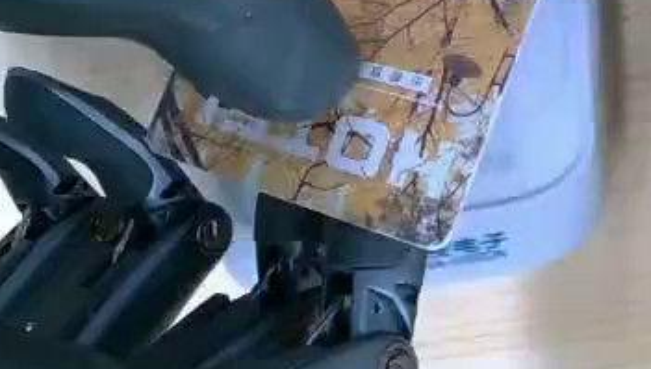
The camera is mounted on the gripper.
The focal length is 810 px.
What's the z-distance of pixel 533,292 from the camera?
21.4 cm.
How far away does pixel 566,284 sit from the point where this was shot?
21.3 cm.
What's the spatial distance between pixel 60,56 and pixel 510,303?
13.1 cm.
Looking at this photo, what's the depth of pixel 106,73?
19.8 cm.
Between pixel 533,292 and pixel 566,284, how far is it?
0.9 cm.
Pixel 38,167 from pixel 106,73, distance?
5.9 cm.
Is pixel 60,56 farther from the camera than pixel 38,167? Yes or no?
Yes.
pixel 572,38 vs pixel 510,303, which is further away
Pixel 510,303.
